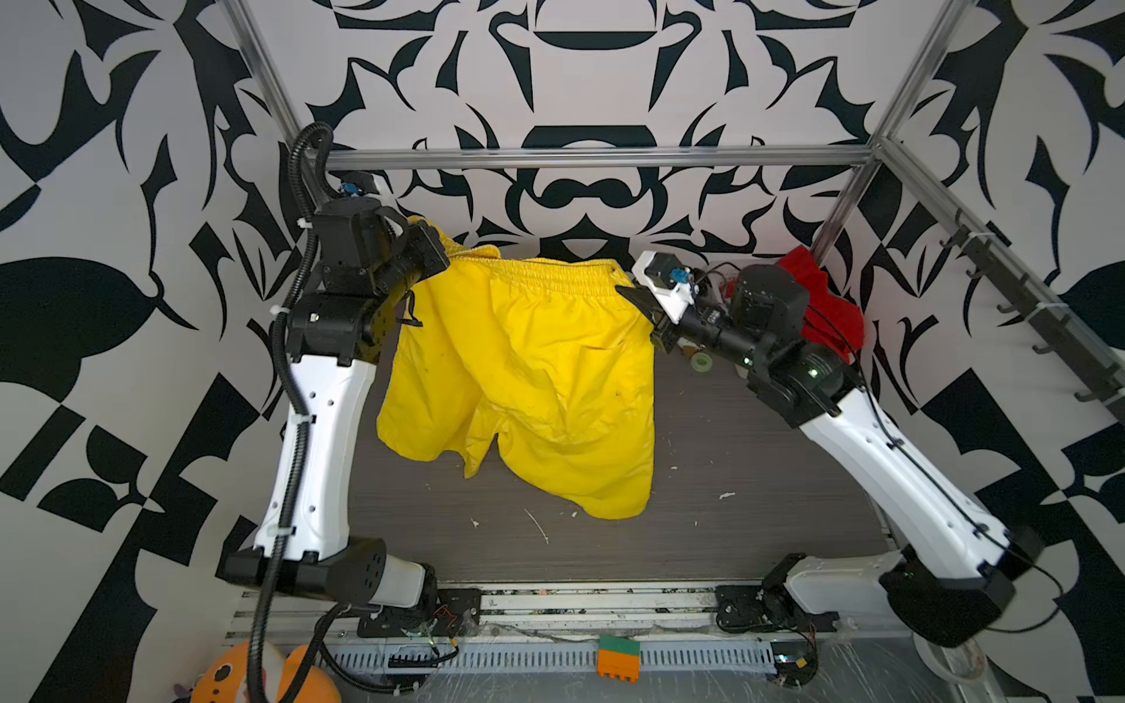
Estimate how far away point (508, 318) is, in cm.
68.3
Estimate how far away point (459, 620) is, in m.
0.743
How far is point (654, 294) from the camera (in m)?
0.514
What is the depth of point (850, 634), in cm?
72.5
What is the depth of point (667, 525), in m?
0.853
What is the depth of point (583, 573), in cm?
80.3
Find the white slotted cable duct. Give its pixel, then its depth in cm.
(568, 654), 71.7 cm
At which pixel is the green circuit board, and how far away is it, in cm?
(795, 659), 72.2 cm
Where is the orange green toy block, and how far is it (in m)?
(619, 657), 0.706 m
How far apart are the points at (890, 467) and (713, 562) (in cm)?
48.5
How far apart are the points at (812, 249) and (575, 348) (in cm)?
82.9
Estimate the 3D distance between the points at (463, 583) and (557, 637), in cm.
18.6
